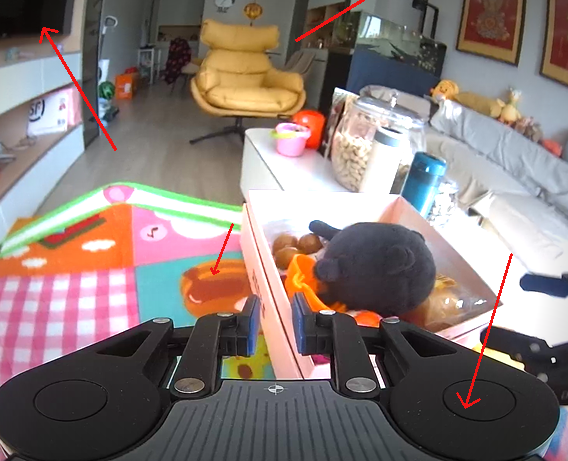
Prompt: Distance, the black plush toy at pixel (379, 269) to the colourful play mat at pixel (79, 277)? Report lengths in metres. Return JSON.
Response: {"answer_m": 0.268}

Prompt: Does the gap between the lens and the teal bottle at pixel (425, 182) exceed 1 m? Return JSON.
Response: {"answer": false}

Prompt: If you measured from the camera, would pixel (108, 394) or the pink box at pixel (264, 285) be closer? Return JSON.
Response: {"answer": "pixel (108, 394)"}

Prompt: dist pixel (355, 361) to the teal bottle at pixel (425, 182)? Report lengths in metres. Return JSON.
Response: {"answer_m": 0.461}

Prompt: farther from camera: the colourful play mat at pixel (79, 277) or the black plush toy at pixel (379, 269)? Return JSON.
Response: {"answer": "colourful play mat"}

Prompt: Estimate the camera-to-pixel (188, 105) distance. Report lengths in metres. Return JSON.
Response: {"answer_m": 3.028}

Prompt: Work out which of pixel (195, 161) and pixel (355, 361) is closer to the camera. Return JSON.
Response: {"answer": "pixel (355, 361)"}

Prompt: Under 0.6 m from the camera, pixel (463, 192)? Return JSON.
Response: {"answer": false}

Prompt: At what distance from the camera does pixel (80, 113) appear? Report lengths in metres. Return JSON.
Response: {"answer_m": 1.521}

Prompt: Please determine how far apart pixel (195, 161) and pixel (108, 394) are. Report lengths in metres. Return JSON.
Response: {"answer_m": 1.865}

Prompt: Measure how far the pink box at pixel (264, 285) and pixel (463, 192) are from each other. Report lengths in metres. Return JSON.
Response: {"answer_m": 1.385}

